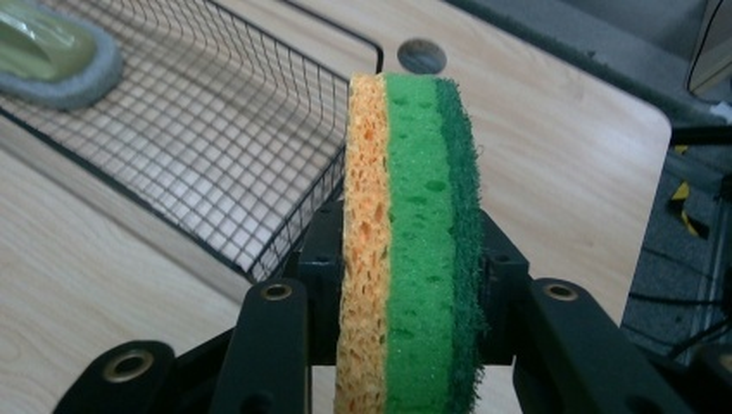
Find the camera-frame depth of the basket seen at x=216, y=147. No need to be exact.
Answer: 0.31 m
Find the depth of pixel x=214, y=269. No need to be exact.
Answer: 0.27 m
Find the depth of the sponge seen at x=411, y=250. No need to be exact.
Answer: 0.07 m
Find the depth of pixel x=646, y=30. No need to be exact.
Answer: 1.28 m
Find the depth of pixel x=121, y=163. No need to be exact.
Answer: 0.29 m
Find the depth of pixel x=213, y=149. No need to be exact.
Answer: 0.30 m
